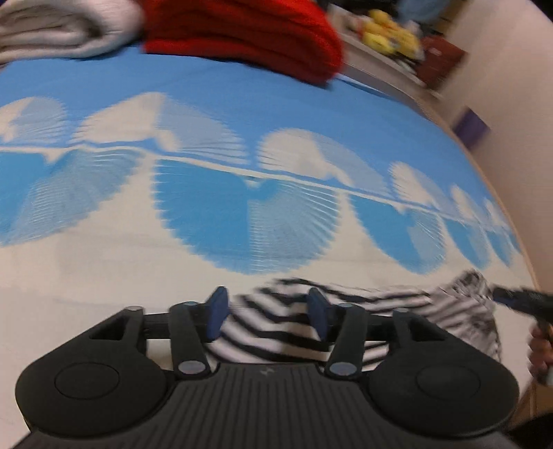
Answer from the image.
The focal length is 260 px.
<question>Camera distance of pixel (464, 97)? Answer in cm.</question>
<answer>103</answer>
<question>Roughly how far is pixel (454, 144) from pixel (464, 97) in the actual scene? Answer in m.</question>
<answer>0.42</answer>
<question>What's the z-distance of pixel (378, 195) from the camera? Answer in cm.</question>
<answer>42</answer>
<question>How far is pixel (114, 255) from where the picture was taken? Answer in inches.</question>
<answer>8</answer>
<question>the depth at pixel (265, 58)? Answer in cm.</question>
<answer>56</answer>
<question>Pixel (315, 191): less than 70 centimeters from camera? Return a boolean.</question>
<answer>True</answer>
